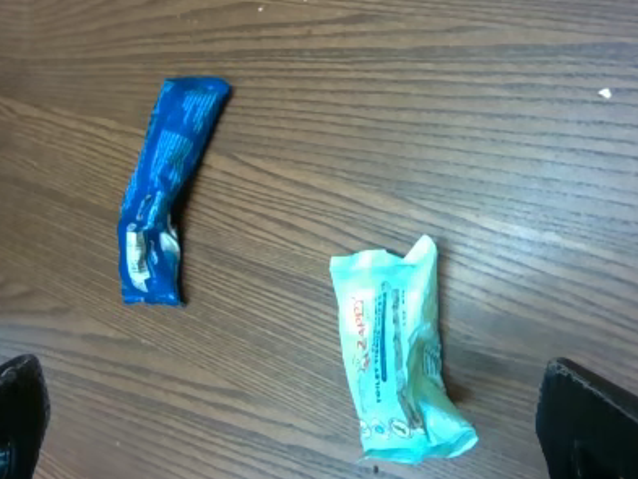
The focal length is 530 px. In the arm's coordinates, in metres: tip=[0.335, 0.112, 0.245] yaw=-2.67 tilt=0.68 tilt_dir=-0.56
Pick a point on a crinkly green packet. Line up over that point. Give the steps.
Crinkly green packet: at (414, 429)
Where the gripper would land: (447, 302)
Error right in the image ≈ -0.014 m
Error up in the image ≈ -0.066 m
Image right, in the arm's axes = (cos(yaw), sin(yaw)) = (cos(-2.67), sin(-2.67)) = (-0.891, -0.454)
Image up, in the arm's axes = (-sin(yaw), cos(yaw)) = (0.454, -0.891)
Move = error right × image right + error up × image up = -0.014 × (-0.891, -0.454) + (-0.066) × (0.454, -0.891) = (-0.017, 0.065) m
Target = tip + move = (0.335, 0.112) + (-0.017, 0.065) = (0.318, 0.177) m
Distance to move = √((-0.017)² + 0.065²) = 0.067 m
Lined up before moving (within 0.02 m)? 0.067 ≥ 0.02, so no
